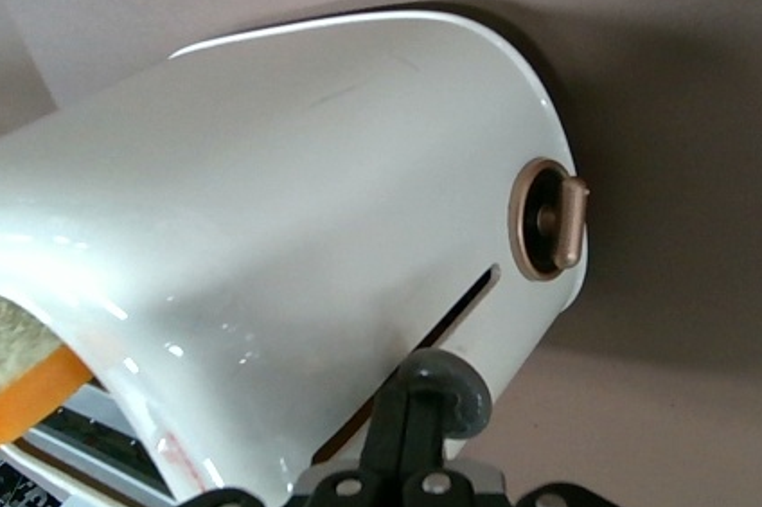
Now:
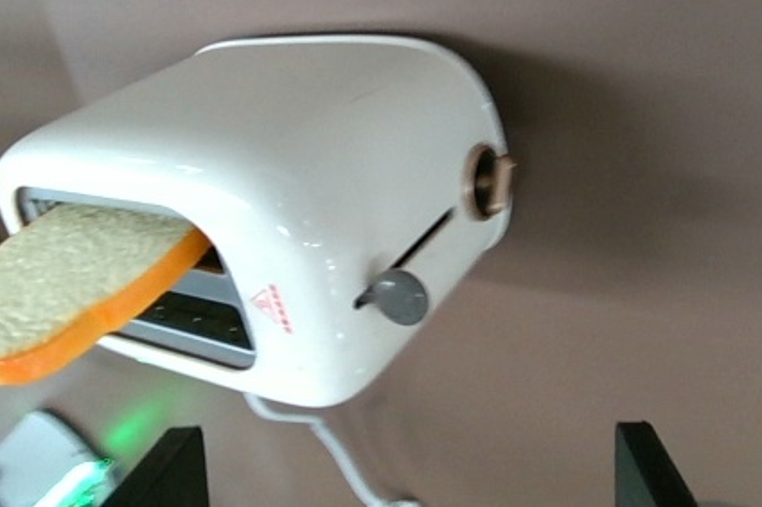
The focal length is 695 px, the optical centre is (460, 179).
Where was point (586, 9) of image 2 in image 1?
out of view
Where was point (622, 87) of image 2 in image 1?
[759, 53]
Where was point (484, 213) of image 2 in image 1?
[548, 267]
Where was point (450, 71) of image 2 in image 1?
[483, 51]
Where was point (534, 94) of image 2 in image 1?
[614, 78]
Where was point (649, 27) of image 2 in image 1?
out of view
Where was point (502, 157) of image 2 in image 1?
[572, 178]
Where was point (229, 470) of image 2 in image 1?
out of view
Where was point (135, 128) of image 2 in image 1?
[2, 170]
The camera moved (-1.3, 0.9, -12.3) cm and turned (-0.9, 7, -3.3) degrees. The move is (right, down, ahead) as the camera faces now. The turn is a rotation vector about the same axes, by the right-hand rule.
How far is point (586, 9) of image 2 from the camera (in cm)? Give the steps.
Match in image 1: out of view, so can't triangulate
Estimated depth ≈ 33.1 cm
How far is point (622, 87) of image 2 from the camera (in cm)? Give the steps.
Match in image 1: (759, 53)
Lens distortion: small
Without the rotation = (759, 53) rotated by (0.9, -7, 3.3) degrees = (670, 62)
Parallax in x = 670 − 622 = 48 px
Pixels from centre = 670 − 460 = 210 px
Depth = (focal length × move right − pixels from centre × move ahead) ÷ parallax = (695 × (-1.3) − 210 × (-12.3)) ÷ 48 = (-903.5 − (-2583)) ÷ 48 = 1679.5 ÷ 48 = 35.0 cm
